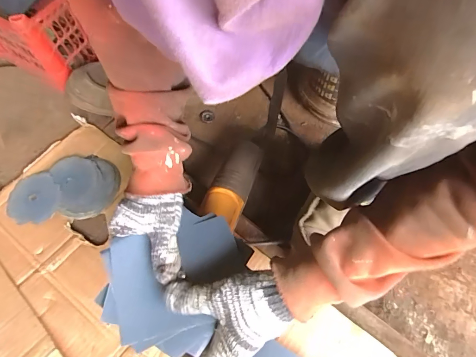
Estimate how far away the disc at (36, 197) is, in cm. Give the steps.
Opposite edges: (8, 198), (60, 198)
Real size: about 8.5 cm
Size in pixels = 60 - 8 = 52 px
Focal length: about 320 px
Depth = focal length * real size / size in pixels = 320 * 8.5 / 52 = 52.3 cm
